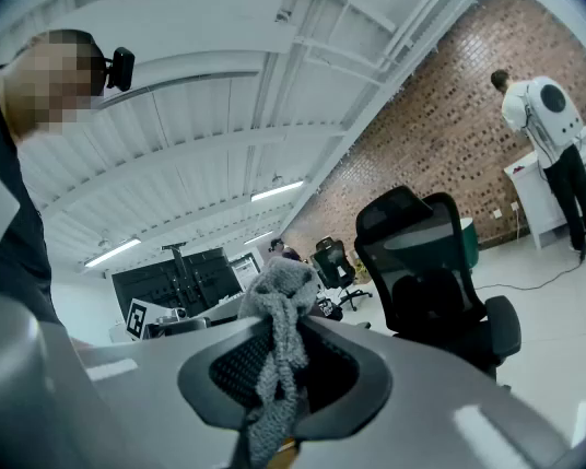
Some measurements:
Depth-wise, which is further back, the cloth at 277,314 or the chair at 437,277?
the chair
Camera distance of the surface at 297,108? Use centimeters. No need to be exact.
196 centimeters
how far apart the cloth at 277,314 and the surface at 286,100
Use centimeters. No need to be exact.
241 centimeters
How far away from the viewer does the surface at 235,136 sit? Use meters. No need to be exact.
1.84 meters
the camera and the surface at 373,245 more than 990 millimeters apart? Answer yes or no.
no
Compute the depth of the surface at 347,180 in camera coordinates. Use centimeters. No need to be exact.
312 centimeters
